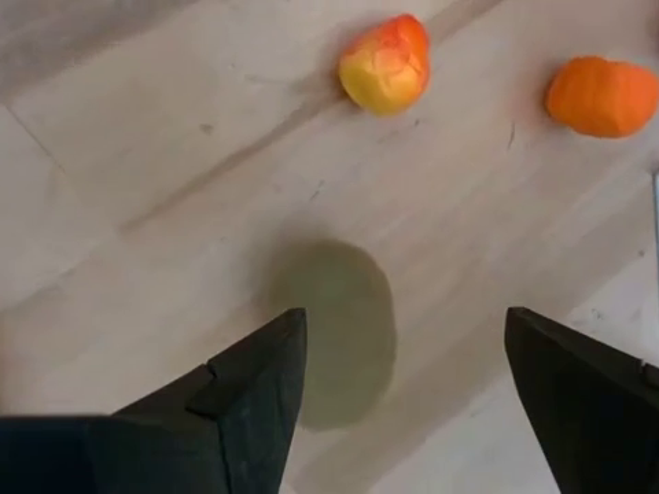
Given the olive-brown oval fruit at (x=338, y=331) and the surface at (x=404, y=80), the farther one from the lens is the olive-brown oval fruit at (x=338, y=331).
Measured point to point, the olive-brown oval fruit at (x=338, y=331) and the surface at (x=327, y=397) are 3.5 cm apart.
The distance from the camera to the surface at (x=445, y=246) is 20.7 cm.
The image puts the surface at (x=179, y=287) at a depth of 16.3 cm.
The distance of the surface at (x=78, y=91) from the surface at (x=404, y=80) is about 9.7 cm.
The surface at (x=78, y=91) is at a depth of 13.2 cm.
